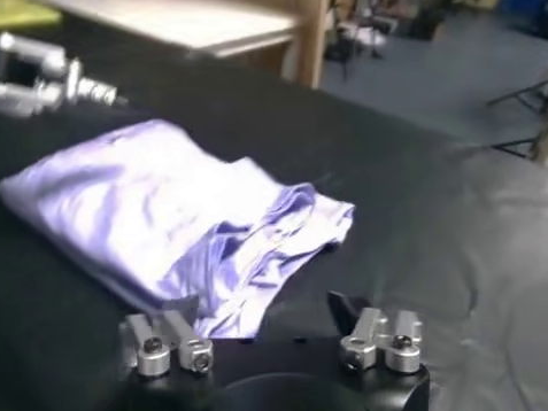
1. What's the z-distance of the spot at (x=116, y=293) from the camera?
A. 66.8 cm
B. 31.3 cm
B
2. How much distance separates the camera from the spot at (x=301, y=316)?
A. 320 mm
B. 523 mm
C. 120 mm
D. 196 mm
A
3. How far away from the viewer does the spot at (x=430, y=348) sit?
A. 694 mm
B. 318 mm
B
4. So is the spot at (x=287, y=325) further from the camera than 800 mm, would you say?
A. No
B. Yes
A
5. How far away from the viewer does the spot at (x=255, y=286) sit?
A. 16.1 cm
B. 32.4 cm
B
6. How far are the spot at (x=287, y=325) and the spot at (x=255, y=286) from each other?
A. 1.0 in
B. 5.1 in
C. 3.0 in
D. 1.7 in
D
